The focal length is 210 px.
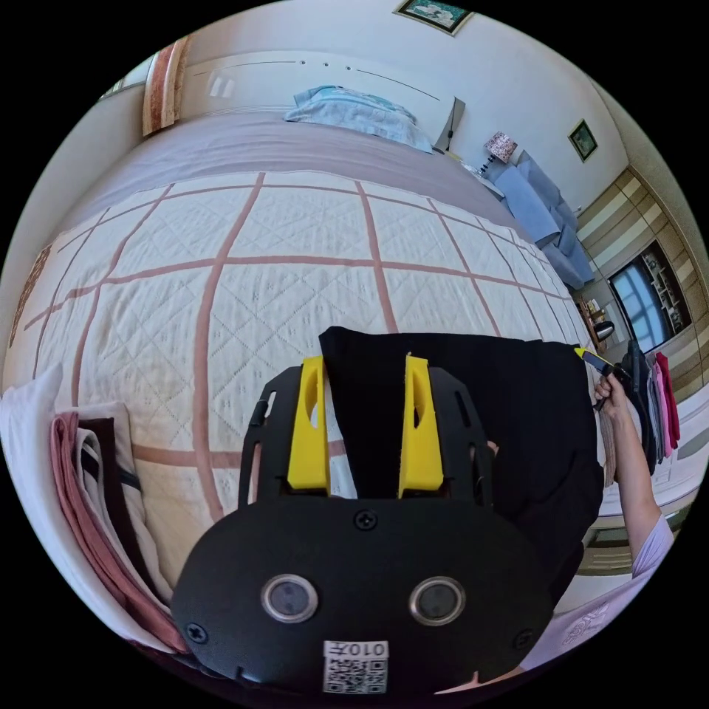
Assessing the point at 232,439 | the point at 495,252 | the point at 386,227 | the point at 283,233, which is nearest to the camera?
the point at 232,439

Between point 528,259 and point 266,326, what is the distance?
0.830 metres

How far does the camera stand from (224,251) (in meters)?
0.201

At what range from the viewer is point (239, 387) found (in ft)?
0.525

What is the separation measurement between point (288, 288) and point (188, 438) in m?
0.175

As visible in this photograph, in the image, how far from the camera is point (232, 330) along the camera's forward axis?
0.571 ft

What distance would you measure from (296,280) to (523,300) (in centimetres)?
48.8

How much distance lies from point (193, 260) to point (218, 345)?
12.9 cm

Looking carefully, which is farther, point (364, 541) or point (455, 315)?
point (455, 315)

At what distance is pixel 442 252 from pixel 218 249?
0.354m

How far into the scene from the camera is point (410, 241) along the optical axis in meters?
0.305

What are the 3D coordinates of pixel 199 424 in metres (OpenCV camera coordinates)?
(-0.132, 0.052, 0.138)

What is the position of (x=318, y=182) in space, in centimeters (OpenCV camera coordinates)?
(-7.5, -35.3, 31.1)

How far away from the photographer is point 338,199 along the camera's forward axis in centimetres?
30.0

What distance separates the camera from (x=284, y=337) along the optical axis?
0.188 metres

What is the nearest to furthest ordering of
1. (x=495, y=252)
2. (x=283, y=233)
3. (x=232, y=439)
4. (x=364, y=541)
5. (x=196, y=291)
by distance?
(x=364, y=541), (x=232, y=439), (x=196, y=291), (x=283, y=233), (x=495, y=252)

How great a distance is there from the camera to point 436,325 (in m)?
0.250

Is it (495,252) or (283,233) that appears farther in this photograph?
(495,252)

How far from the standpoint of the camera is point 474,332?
269 mm

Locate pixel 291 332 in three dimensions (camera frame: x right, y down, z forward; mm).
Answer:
(-63, -28, 191)

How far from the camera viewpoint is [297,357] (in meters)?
0.184

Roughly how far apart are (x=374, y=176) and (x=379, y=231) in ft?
0.887

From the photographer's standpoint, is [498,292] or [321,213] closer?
[321,213]
